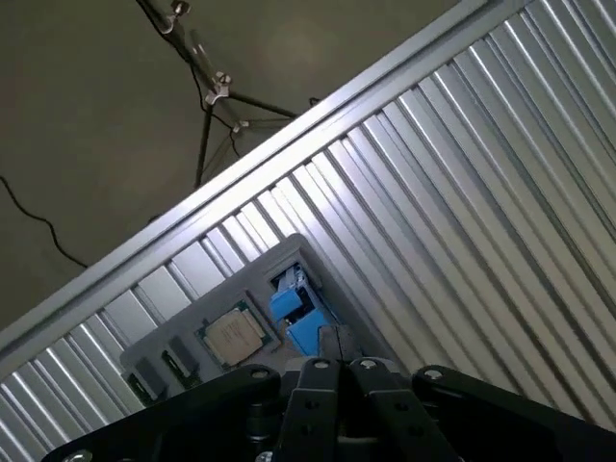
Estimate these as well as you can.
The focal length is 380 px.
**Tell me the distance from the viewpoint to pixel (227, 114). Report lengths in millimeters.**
~1084 mm.

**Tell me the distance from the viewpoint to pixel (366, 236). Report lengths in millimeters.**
~354 mm.

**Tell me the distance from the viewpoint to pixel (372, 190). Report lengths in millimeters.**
~352 mm.

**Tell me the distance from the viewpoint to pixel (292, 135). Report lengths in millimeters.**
~349 mm.

